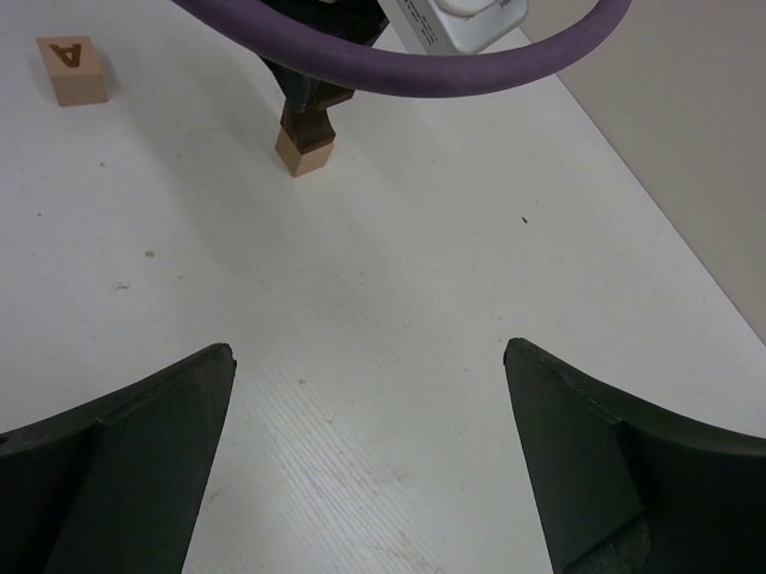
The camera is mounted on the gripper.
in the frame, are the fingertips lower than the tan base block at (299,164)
yes
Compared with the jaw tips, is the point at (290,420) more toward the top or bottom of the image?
bottom
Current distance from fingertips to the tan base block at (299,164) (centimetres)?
23.9 centimetres
